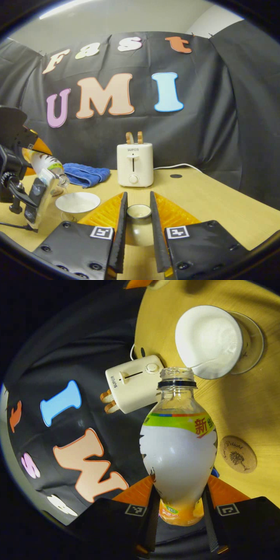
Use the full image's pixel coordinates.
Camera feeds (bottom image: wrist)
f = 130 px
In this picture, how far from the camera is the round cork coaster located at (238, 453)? 19.0 cm
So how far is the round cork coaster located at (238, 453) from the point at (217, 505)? 20.1 cm
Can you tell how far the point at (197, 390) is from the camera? 25.9 cm
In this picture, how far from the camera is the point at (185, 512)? 9.5 cm
